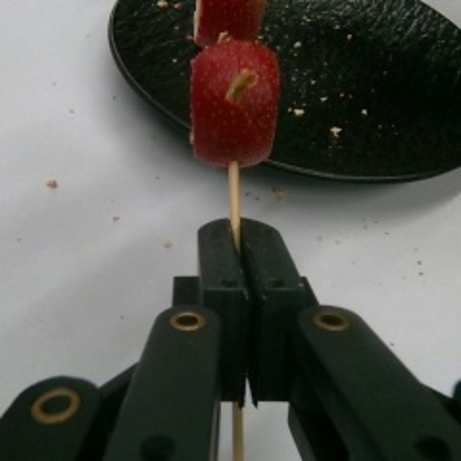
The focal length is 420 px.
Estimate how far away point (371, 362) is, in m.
0.06
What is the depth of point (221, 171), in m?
0.19
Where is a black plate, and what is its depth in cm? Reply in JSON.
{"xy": [390, 79], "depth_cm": 23.1}
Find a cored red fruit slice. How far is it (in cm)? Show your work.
Location: (235, 70)
Endpoints: (235, 41), (235, 160)
Span in the image = 160 - 41 = 119 px
Physical span: about 2.4 cm
Depth = focal length * physical span / span in the image = 420 * 2.4 / 119 = 8.5 cm
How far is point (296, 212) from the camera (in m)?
0.18
